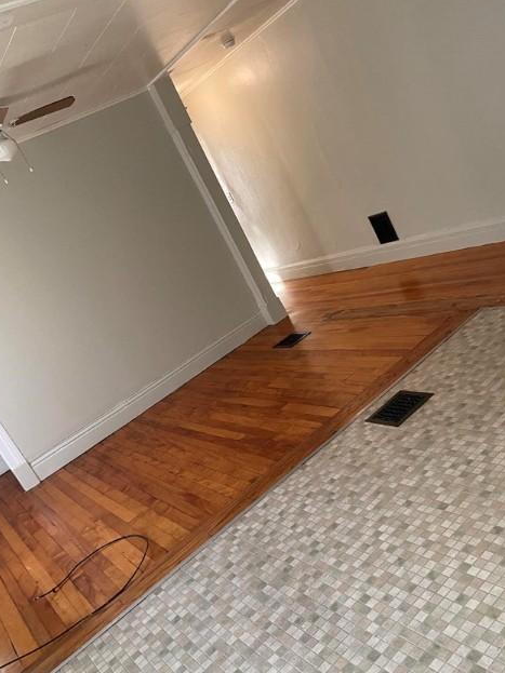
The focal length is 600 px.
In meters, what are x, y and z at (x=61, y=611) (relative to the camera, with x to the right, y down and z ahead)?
(-0.82, 1.19, 2.58)

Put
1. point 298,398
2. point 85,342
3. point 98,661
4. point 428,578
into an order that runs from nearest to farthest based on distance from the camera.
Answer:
1. point 428,578
2. point 98,661
3. point 298,398
4. point 85,342

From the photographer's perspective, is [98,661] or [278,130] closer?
[98,661]

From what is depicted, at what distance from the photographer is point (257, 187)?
6390mm

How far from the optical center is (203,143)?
6.93 metres

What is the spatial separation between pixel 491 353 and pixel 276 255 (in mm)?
4267

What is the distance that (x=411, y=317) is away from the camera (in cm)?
369

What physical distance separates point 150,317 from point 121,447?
1.11 meters

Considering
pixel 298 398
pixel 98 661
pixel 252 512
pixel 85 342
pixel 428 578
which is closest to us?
pixel 428 578

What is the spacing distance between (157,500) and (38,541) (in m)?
0.83

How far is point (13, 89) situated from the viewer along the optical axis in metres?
2.98

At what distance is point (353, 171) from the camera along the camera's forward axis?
503 cm

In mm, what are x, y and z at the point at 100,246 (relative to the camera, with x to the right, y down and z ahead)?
(-1163, -686, 4579)

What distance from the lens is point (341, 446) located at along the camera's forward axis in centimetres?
267

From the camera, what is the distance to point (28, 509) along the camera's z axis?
13.1 ft

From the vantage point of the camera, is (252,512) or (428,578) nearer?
(428,578)

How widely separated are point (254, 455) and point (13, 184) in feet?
8.71

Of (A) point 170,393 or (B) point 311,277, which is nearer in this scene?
(A) point 170,393

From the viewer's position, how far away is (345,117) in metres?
4.79

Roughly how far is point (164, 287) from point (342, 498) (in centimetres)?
295

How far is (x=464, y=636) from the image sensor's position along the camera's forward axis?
148 cm

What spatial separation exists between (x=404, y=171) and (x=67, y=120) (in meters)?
2.55

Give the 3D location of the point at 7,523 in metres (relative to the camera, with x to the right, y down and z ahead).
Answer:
(-1.61, 1.23, 3.96)
